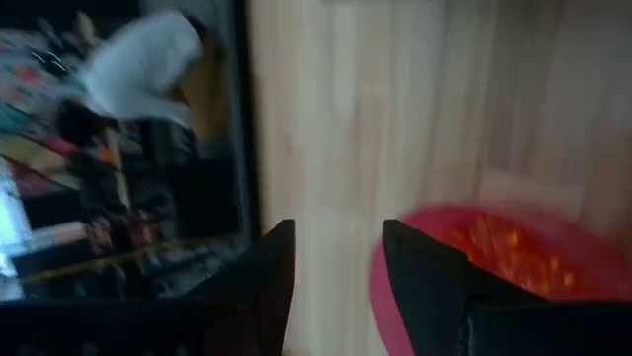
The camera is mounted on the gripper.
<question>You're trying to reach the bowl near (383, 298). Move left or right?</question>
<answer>right</answer>
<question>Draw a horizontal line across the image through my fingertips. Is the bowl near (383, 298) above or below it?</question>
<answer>below</answer>
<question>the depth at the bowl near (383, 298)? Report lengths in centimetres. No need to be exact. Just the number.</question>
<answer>18</answer>
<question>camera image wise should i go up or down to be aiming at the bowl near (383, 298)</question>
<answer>down</answer>
